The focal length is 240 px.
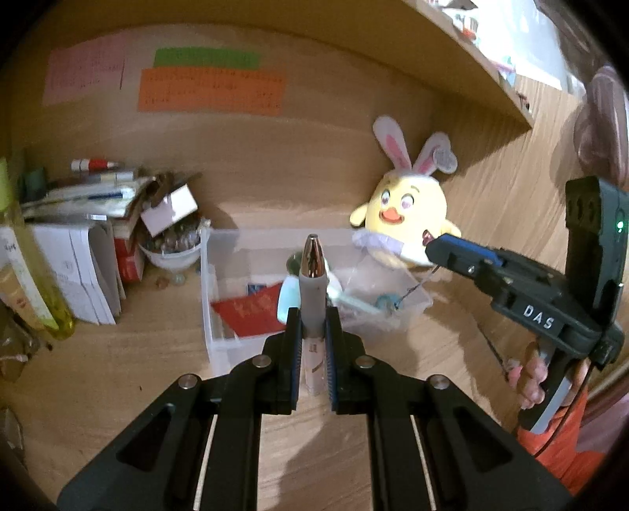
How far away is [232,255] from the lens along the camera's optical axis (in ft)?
1.019

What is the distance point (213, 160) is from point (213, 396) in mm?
330

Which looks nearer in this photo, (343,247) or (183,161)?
(183,161)

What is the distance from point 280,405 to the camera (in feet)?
0.213

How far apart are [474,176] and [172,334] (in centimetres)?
52.8

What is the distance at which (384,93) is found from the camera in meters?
0.345

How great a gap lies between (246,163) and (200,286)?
0.193m

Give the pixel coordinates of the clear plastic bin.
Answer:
(220, 338)

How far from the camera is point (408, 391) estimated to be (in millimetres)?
66

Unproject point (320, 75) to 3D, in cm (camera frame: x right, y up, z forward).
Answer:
(1.0, 27.0, 29.2)

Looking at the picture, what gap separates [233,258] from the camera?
0.314 meters

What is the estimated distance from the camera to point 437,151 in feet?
1.257

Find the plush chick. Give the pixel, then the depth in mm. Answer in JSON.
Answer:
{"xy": [408, 224], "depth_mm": 372}

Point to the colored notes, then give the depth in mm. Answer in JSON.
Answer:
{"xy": [211, 92], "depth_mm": 250}

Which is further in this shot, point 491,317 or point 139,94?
point 491,317

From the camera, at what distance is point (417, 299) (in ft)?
0.964

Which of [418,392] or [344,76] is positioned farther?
[344,76]

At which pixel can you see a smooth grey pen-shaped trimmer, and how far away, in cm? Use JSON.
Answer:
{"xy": [311, 283], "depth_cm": 9.7}

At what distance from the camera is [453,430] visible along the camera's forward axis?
4.4 cm

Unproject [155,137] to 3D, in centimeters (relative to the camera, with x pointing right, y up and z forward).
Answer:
(-21.9, 16.1, 25.1)

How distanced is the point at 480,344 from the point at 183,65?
0.620 meters
